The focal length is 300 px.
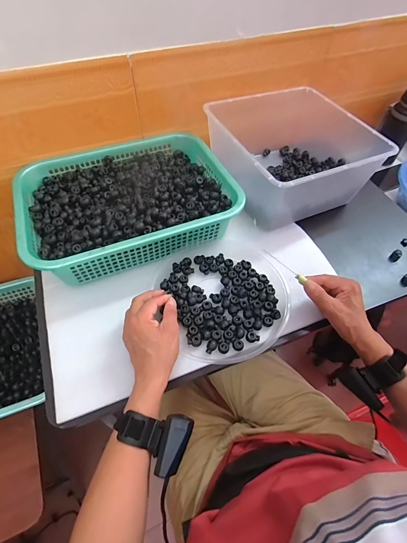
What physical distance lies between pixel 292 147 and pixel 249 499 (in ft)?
2.552

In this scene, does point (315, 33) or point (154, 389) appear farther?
point (315, 33)

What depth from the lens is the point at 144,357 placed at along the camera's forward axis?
0.408 m

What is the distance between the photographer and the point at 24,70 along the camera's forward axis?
0.506m

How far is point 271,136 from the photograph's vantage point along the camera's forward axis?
32.61 inches

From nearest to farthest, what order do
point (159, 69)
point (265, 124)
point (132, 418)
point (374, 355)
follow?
point (132, 418) → point (374, 355) → point (159, 69) → point (265, 124)

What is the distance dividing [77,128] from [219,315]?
459 millimetres

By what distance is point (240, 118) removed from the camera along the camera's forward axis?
2.780 feet

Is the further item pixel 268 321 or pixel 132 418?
pixel 268 321

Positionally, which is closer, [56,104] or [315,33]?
[56,104]

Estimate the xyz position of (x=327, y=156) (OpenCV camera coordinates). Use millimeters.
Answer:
(307, -284, 741)

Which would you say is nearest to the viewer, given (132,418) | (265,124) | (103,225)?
(132,418)

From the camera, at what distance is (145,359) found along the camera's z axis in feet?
1.333

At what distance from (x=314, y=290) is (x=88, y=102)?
534 millimetres

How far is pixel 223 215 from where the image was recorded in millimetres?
514

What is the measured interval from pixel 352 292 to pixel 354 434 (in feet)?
0.763

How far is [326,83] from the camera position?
0.913 metres

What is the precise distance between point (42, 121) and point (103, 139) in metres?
0.111

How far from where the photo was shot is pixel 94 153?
24.94 inches

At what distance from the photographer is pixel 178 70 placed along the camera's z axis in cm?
59.1

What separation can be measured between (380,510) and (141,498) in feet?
0.827

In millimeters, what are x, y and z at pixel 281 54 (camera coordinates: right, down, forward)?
(169, -469, 652)

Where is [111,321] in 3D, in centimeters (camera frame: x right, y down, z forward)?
(-15.5, 8.5, 49.9)
